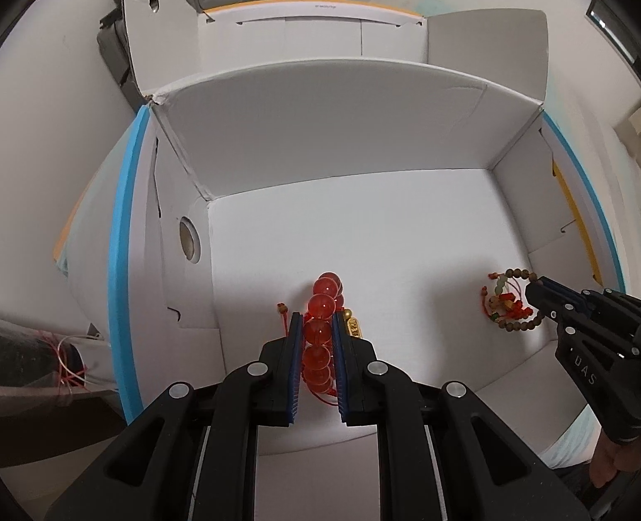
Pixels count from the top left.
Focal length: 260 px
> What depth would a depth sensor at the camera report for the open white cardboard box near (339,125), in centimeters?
around 16.7 centimeters
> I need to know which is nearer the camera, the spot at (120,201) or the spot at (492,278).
the spot at (120,201)
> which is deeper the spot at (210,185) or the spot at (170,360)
the spot at (210,185)
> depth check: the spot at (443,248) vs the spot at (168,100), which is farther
the spot at (443,248)
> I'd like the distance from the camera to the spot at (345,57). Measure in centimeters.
around 11.5 centimeters
